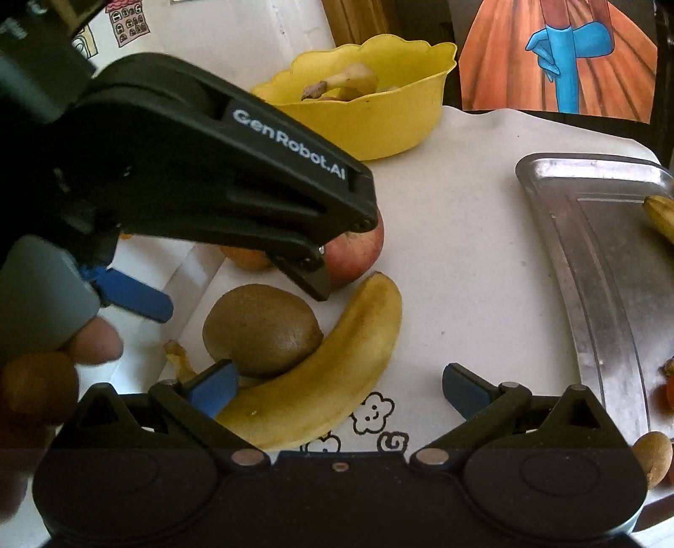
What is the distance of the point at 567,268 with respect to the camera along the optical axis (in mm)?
161

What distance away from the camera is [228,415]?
141 mm

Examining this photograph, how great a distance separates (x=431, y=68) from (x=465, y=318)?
29.3 centimetres

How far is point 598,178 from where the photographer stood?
21.6 cm

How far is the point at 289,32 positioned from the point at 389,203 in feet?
1.04

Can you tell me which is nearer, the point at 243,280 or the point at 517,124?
the point at 243,280

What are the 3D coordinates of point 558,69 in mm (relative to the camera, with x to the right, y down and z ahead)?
(488, -493, 438)

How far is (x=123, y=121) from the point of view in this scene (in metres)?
0.04

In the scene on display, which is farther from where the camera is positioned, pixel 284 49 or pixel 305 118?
pixel 284 49

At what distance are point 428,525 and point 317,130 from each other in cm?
30.4

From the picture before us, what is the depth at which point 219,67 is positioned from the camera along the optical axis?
9.45 inches

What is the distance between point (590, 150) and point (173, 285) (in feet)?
1.52

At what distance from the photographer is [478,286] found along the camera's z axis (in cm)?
19.1

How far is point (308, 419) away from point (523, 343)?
4.95 inches

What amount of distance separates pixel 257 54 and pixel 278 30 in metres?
0.08

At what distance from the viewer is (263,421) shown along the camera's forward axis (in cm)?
13.8

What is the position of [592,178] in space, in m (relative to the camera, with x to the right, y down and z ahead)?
(0.246, -0.109, 0.218)

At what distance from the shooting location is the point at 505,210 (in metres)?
0.23

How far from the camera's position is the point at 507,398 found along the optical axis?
77mm

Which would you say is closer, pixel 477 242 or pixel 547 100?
pixel 477 242

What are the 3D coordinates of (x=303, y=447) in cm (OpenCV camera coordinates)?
(-1.9, 8.4, 15.3)

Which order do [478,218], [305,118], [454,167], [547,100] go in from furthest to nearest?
[547,100] > [454,167] > [305,118] > [478,218]

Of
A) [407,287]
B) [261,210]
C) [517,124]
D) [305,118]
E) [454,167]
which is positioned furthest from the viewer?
[517,124]
